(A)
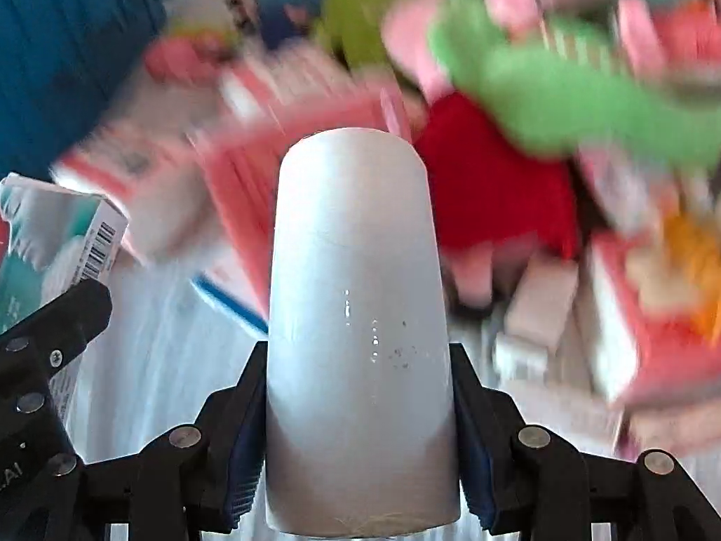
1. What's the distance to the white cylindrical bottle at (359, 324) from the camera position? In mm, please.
Maybe 91 millimetres.
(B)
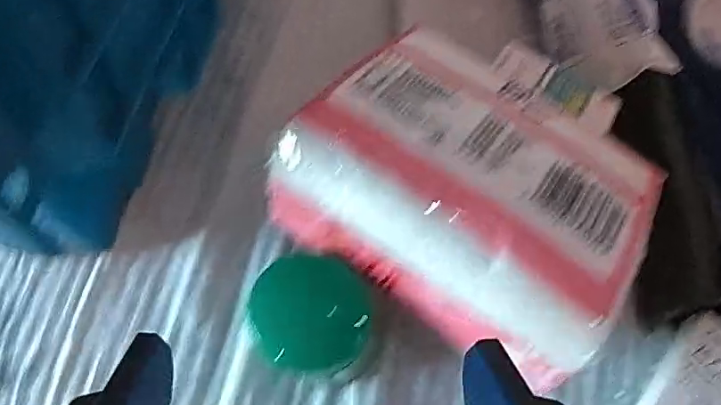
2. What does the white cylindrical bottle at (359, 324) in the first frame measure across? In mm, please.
42 millimetres
